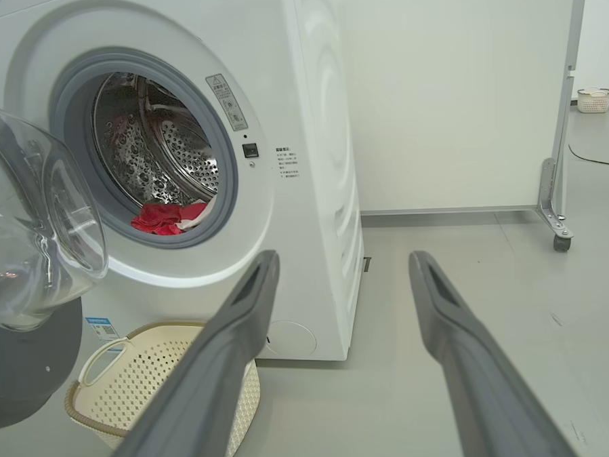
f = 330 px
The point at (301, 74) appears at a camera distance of 0.45 m.
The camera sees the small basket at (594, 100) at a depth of 2.04 m.
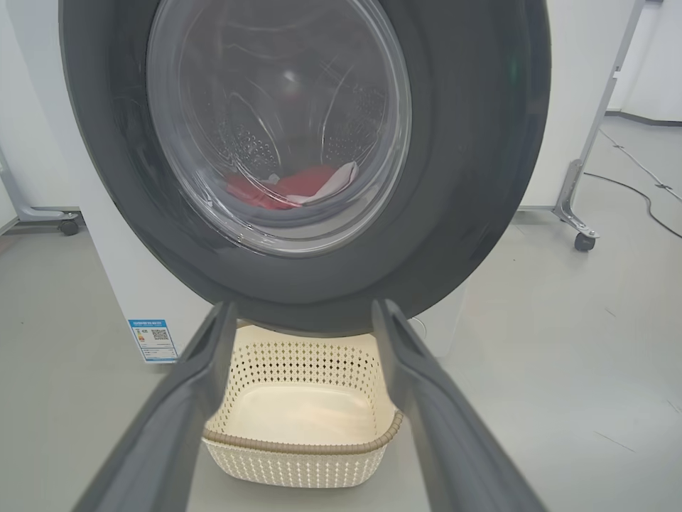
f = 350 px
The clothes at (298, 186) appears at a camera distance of 0.50 m.
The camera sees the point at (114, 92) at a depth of 0.36 m.
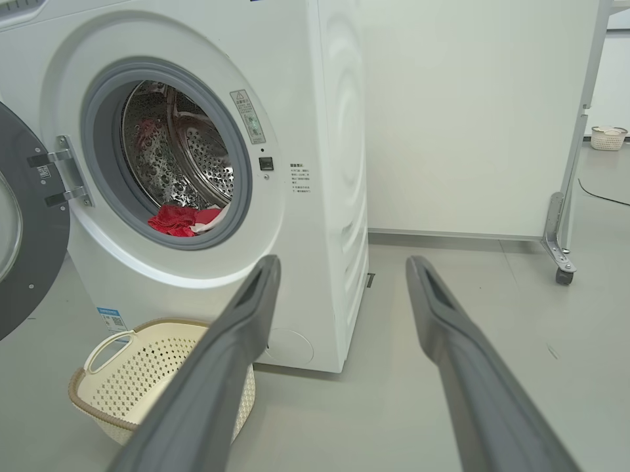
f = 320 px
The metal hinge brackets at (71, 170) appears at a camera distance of 0.60 m.
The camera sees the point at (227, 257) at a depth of 0.60 m.
